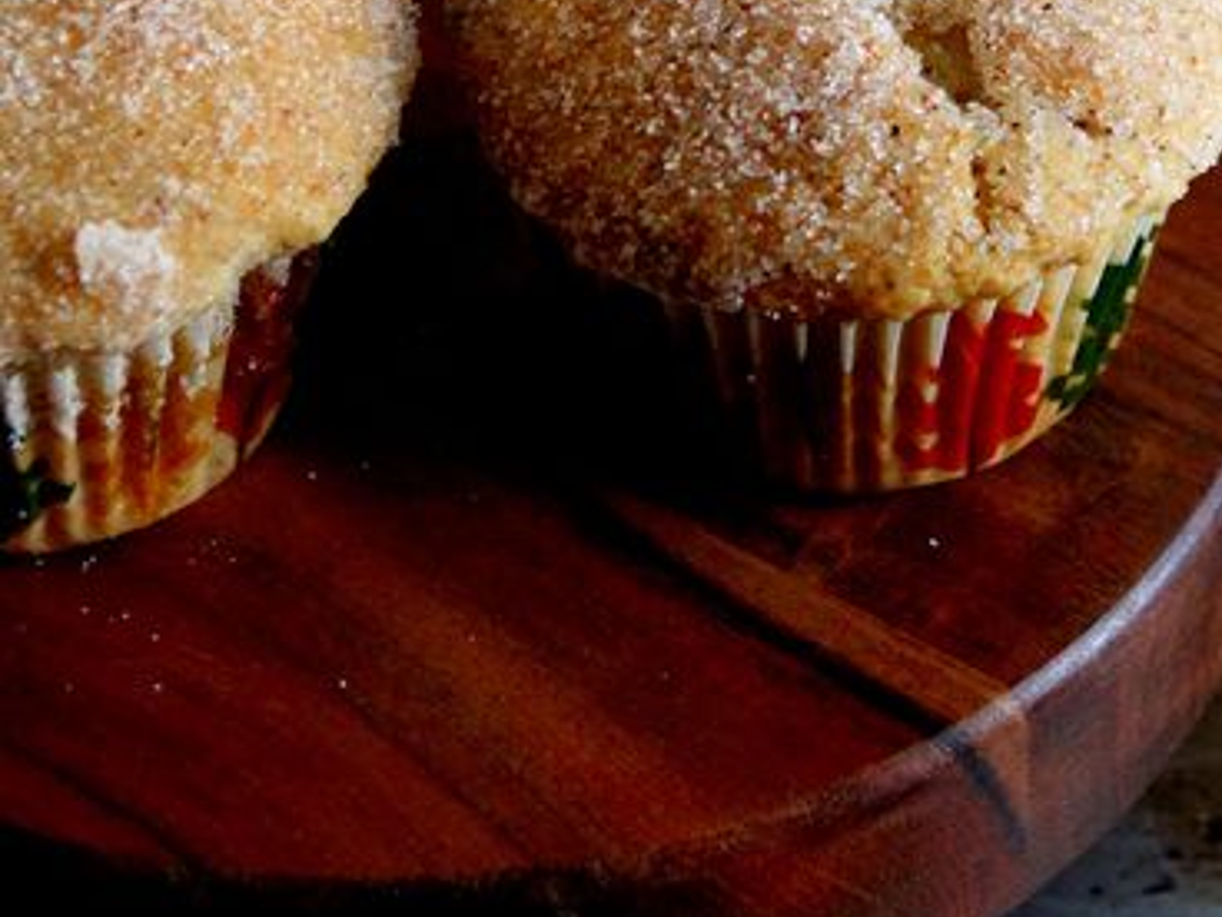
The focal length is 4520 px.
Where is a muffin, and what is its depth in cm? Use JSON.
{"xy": [858, 74], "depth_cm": 42.3}
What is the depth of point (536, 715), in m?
0.421
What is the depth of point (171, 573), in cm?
43.4
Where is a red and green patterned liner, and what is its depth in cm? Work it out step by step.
Position in the image: (918, 377)
Edges: (728, 420), (1124, 327)
Size in pixels = √((1124 - 728)² + (420 - 327)²) = 407 px
True size ≈ 3.9 cm
Distance = focal length × true size / size in pixels = 4520 × 3.9 / 407 = 43.3 cm
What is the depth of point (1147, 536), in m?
0.440
